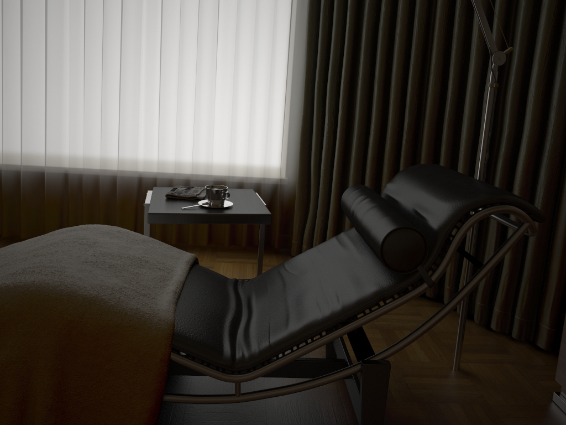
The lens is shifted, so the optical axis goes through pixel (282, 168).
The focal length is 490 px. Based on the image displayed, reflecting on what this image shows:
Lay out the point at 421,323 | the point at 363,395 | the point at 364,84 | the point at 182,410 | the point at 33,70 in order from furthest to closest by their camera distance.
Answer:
the point at 33,70
the point at 364,84
the point at 421,323
the point at 182,410
the point at 363,395

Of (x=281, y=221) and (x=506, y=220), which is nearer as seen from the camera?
(x=506, y=220)

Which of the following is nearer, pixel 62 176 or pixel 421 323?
pixel 421 323

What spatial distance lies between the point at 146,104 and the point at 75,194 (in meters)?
0.71

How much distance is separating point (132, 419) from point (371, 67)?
78.0 inches

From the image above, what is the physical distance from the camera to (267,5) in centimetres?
291

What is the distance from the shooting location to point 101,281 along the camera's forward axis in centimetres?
131

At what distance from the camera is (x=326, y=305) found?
1339mm

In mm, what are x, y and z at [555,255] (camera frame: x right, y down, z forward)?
(1134, 361, 2029)

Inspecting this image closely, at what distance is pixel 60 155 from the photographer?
2.94 meters

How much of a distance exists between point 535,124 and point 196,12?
6.32ft

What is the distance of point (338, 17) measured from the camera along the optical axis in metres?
2.66

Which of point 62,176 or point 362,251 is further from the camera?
point 62,176

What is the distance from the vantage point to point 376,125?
2561mm

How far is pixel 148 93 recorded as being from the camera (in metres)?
2.92

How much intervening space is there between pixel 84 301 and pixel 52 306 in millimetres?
73

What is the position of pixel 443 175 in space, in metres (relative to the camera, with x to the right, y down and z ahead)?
(0.50, 0.02, 1.53)

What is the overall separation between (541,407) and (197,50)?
2383 mm

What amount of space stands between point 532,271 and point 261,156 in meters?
1.62

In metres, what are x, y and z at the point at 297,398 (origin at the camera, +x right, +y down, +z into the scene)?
(0.05, 0.78, 1.65)

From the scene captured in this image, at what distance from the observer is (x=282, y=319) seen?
54.8 inches

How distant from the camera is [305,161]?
2943mm

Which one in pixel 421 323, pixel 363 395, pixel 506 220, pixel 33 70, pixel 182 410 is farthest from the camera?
pixel 33 70
